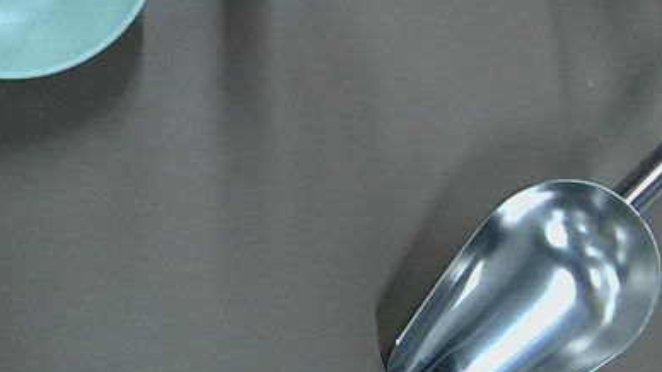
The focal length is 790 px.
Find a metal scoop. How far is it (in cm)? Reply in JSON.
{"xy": [551, 287], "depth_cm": 41.5}
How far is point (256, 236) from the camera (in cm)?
41.0
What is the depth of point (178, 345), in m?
0.396
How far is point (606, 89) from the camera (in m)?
0.458
